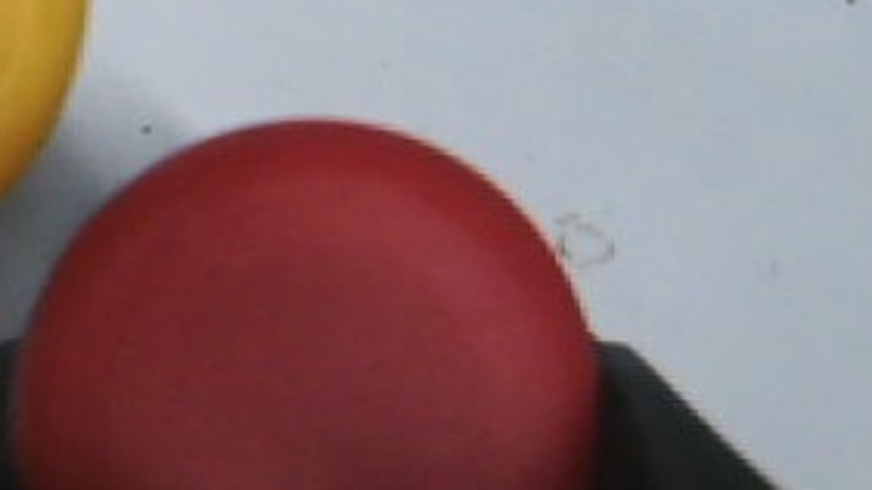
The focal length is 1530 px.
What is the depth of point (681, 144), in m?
0.202
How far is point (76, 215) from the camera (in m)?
0.171
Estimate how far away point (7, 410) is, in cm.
9.9
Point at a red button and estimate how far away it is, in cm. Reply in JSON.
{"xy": [308, 426], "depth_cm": 9.9}
